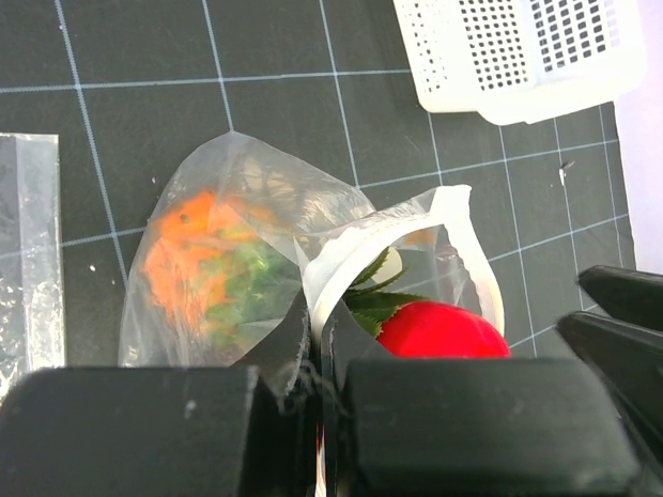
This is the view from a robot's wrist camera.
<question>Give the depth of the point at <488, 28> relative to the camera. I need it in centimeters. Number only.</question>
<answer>47.5</answer>
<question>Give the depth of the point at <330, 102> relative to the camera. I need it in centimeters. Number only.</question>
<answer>38.8</answer>
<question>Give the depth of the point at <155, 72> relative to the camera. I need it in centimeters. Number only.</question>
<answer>31.8</answer>
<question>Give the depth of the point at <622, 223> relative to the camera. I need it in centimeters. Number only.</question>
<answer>60.7</answer>
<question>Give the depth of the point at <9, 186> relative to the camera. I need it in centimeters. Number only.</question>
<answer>27.5</answer>
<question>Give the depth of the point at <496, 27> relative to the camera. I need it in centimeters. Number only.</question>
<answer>48.2</answer>
